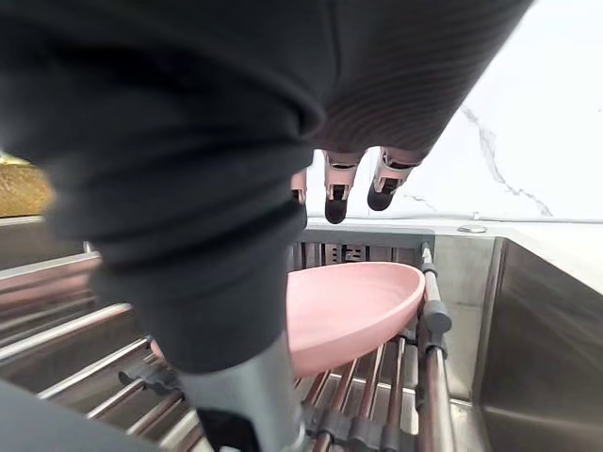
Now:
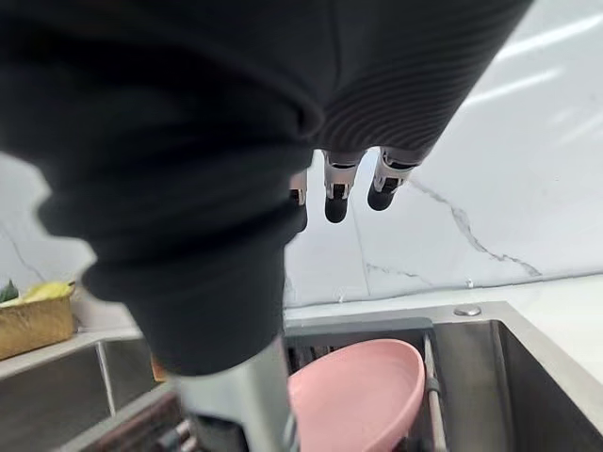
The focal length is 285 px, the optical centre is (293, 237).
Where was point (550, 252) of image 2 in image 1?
[569, 194]
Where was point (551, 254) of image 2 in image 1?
[569, 196]
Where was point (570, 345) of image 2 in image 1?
[572, 270]
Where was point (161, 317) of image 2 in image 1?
on the gripper
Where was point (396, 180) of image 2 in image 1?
on the gripper
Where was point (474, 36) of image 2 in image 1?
on the gripper
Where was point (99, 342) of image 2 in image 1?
hidden
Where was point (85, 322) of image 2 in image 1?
hidden
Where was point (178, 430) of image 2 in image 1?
hidden
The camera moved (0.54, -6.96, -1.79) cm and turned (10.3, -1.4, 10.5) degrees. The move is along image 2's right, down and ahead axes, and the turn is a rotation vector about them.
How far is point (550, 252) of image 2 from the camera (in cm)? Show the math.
In image 1: (569, 194)
Lens distortion: small
Without the rotation = (569, 194) rotated by (-10.3, 1.4, -10.5) degrees = (567, 195)
Shift in y = 195 - 252 = -57 px
Pixels from centre = 195 - 237 = -42 px
Depth = (focal length * move down - pixels from centre * move ahead) / shift = (285 * (-6.96) - (-42) * (-1.79)) / (-57) = (-1983.6 - 75.18) / (-57) = -2058.78 / (-57) = 36.1 cm
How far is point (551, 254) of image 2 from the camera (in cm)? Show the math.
In image 1: (569, 196)
Lens distortion: small
Without the rotation = (569, 196) rotated by (-10.3, 1.4, -10.5) degrees = (568, 197)
Shift in y = 197 - 254 = -57 px
Pixels from centre = 197 - 237 = -40 px
Depth = (focal length * move down - pixels from centre * move ahead) / shift = (285 * (-6.96) - (-40) * (-1.79)) / (-57) = (-1983.6 - 71.6) / (-57) = -2055.2 / (-57) = 36.1 cm
